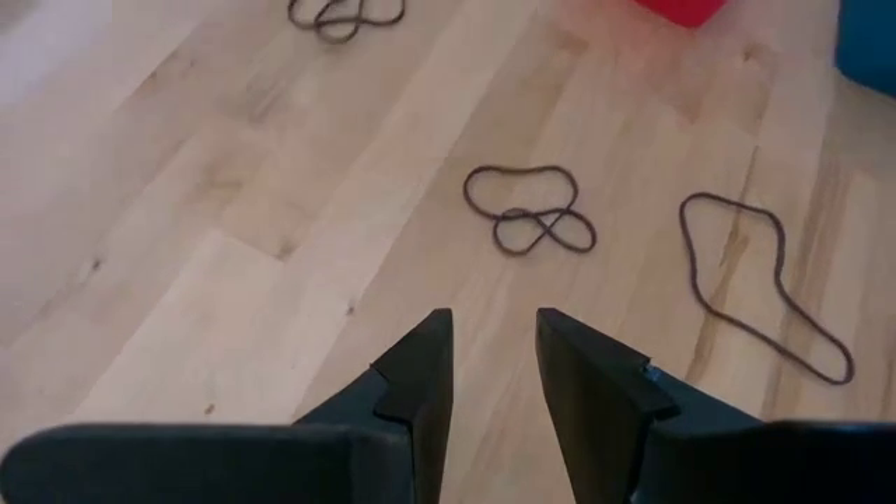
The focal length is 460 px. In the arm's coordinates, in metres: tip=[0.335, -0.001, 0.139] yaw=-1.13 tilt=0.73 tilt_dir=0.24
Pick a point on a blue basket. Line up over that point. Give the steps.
Blue basket: at (865, 46)
Spot straight below the gripper: (426, 387)
Offset right in the picture ≈ 0.322 m
Offset up in the picture ≈ 0.244 m
Picture right, in the arm's axes = (cos(yaw), sin(yaw)) = (cos(-1.13), sin(-1.13)) = (0.427, -0.904)
Picture up, in the arm's axes = (-sin(yaw), cos(yaw)) = (0.904, 0.427)
Move = offset right · picture right + offset up · picture up = 0.322 · (0.427, -0.904) + 0.244 · (0.904, 0.427) = (0.358, -0.187) m
Goal = tip + move = (0.335, -0.001) + (0.358, -0.187) = (0.693, -0.188) m
Distance to move = √(0.358² + (-0.187)²) = 0.404 m
Lined up before moving (within 0.02 m)? 0.404 ≥ 0.02, so no
